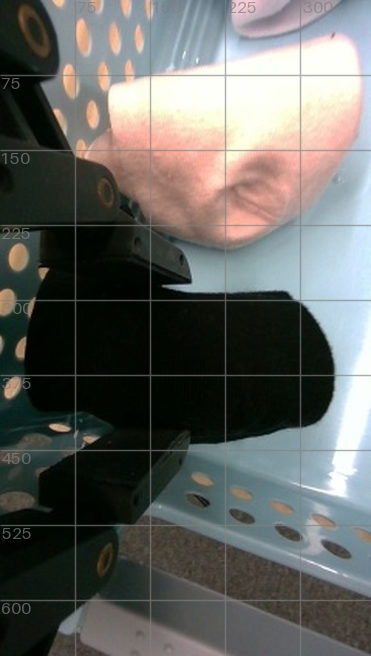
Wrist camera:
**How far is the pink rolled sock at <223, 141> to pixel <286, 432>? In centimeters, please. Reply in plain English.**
A string stretched from the pink rolled sock at <223, 141> to pixel <286, 432> would measure 11.4cm.

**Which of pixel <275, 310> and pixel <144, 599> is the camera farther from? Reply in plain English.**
Of pixel <275, 310> and pixel <144, 599>, the one with the larger depth is pixel <275, 310>.

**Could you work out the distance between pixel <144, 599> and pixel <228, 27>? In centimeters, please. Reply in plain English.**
As the crow flies, pixel <144, 599> to pixel <228, 27> is 22.0cm.

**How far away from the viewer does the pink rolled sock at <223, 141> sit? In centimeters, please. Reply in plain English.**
The pink rolled sock at <223, 141> appears at a camera distance of 10.7cm.

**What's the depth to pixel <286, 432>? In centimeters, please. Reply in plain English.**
Judging by eye, pixel <286, 432> is 14.3cm from the camera.

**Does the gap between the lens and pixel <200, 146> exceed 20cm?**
Nope

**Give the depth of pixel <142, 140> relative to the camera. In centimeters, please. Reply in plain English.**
Pixel <142, 140> appears at a camera distance of 11.1cm.

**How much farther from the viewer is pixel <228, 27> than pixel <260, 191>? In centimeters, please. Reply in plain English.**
Along the viewing axis, pixel <228, 27> lies beyond pixel <260, 191> by 4.0cm.

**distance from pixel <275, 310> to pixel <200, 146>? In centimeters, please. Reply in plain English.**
The segment joining pixel <275, 310> and pixel <200, 146> has a length of 5.9cm.

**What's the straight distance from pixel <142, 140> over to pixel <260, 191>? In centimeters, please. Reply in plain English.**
Between pixel <142, 140> and pixel <260, 191>, the distance is 4.4cm.

